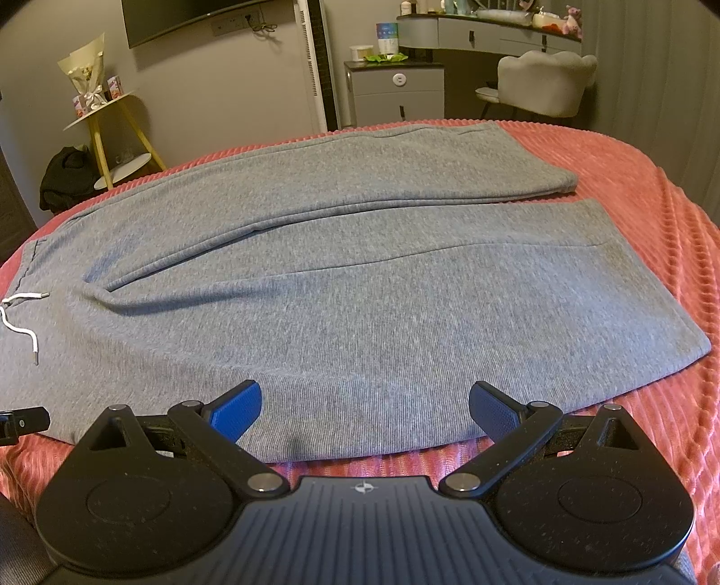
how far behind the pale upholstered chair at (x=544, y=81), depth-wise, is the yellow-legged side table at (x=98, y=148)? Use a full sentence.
The depth of the yellow-legged side table at (x=98, y=148) minus the depth of the pale upholstered chair at (x=544, y=81) comes out to 266 millimetres.
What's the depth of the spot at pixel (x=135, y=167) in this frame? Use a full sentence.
The range from the camera to the spot at pixel (x=135, y=167) is 1452 millimetres.
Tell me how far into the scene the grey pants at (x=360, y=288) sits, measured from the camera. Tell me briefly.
The grey pants at (x=360, y=288) sit 253 millimetres from the camera.
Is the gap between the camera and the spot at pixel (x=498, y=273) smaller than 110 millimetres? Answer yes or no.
No.
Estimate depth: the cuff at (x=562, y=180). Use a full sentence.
From where the picture was taken, the cuff at (x=562, y=180) is about 345 millimetres away.
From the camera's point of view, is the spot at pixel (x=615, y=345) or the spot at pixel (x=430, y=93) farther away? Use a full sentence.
Between the spot at pixel (x=430, y=93) and the spot at pixel (x=615, y=345), the more distant from the lens is the spot at pixel (x=430, y=93).
